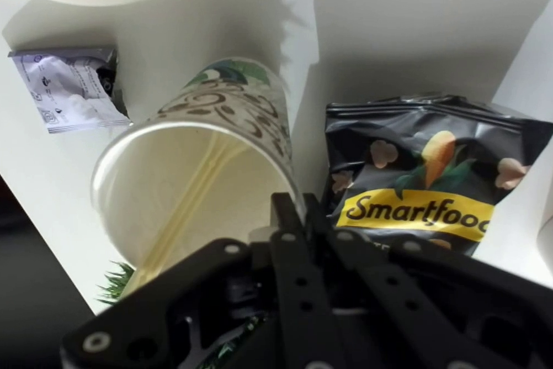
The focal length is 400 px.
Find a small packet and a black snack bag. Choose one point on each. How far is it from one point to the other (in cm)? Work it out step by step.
Small packet: at (71, 90), depth ≈ 26.3 cm
Black snack bag: at (411, 192), depth ≈ 24.4 cm
Offset in the image plane ≈ 22.2 cm
Depth offset = 26.3 - 24.4 = 1.9 cm
Distance = sqrt(offset in the image plane^2 + depth offset^2) = sqrt(22.2^2 + 1.9^2) = 22.3 cm
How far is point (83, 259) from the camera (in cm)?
36.9
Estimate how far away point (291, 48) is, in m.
0.237
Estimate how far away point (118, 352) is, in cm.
8.3
